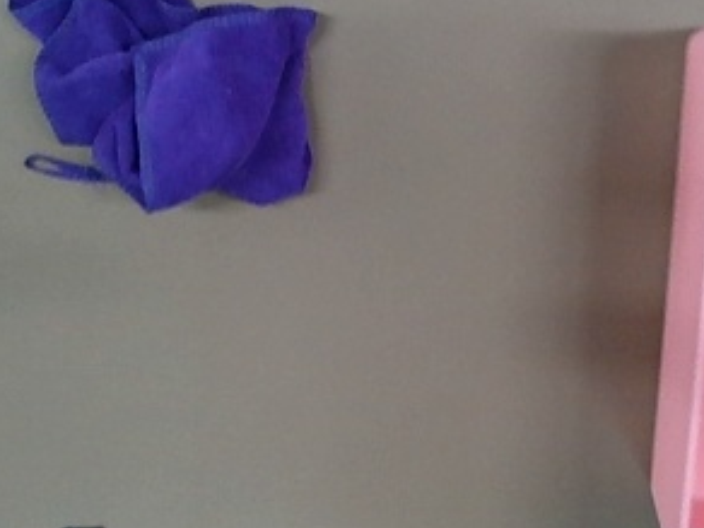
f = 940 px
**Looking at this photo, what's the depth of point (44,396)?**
60.7 cm

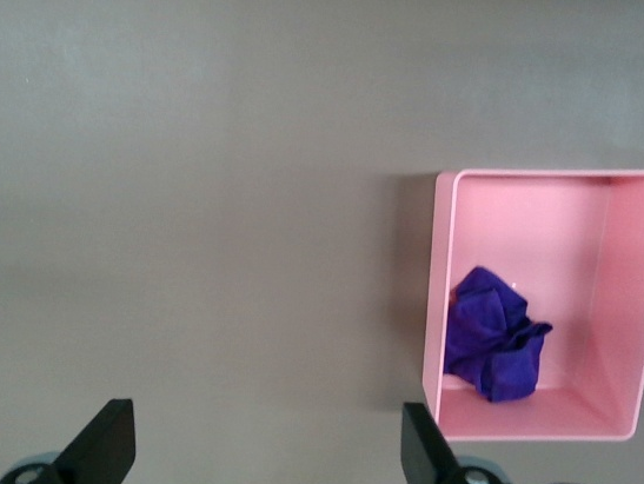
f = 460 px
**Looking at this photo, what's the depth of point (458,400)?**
62.0 cm

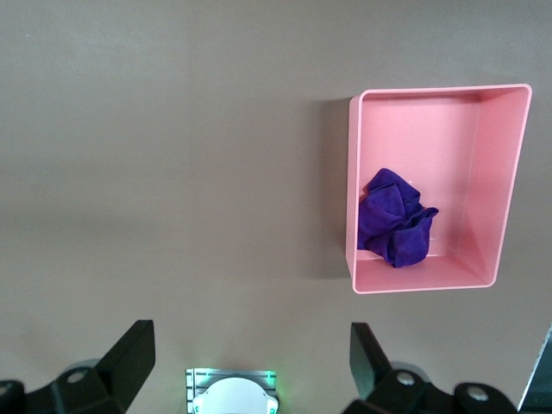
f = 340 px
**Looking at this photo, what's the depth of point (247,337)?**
70.2 cm

